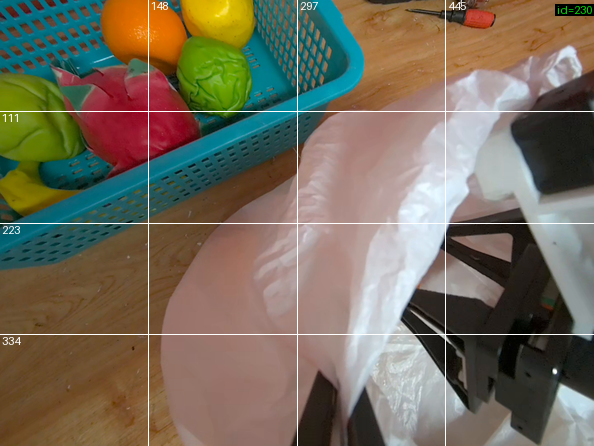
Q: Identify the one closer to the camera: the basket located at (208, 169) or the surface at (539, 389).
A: The surface at (539, 389).
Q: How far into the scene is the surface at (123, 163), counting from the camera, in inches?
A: 9.4 inches.
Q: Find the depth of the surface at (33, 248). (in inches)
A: 9.1 inches.
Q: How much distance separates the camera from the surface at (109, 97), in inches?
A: 9.3 inches.
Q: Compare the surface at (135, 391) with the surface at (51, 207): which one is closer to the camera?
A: The surface at (51, 207).
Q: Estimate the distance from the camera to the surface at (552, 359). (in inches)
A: 3.7 inches.
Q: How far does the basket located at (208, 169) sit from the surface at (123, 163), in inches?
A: 2.4 inches.
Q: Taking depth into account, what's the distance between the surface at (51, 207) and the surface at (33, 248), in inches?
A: 2.5 inches.
